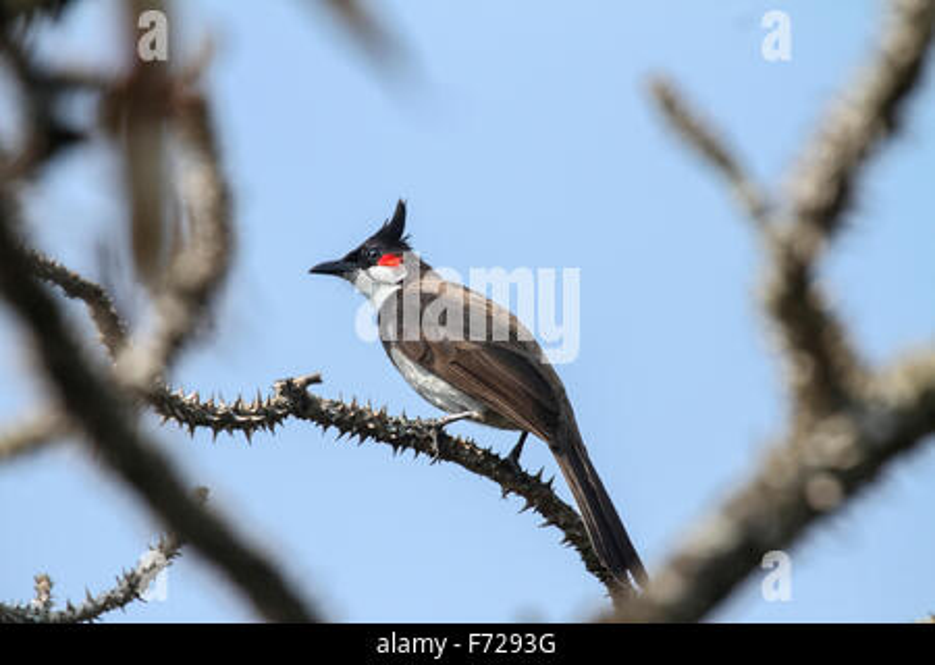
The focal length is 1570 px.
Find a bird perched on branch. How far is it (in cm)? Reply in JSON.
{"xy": [481, 373], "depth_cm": 72.6}
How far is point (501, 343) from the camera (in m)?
0.750
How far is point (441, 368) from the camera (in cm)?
74.1
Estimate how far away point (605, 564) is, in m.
0.576
